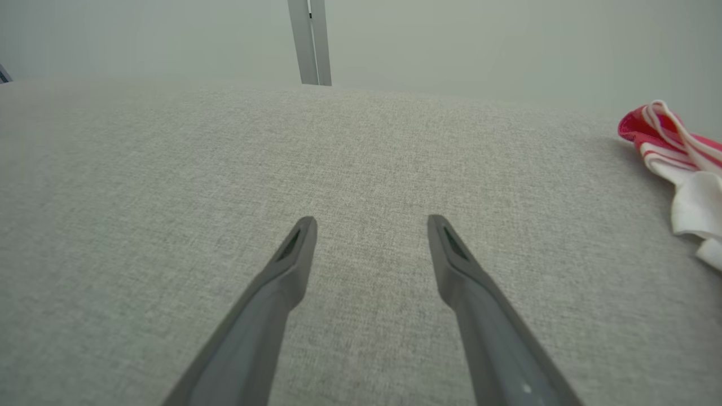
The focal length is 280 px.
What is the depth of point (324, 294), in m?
0.114
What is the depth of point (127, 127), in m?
0.223
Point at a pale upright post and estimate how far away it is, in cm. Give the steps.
Position in the image: (309, 39)
Edges: (294, 44), (327, 41)
Span in pixels = sqrt((327 - 294)^2 + (44 - 41)^2) = 33 px
True span: about 7.4 cm
Distance = focal length * true span / span in pixels = 280 * 7.4 / 33 = 62.8 cm
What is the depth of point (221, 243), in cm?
13.2
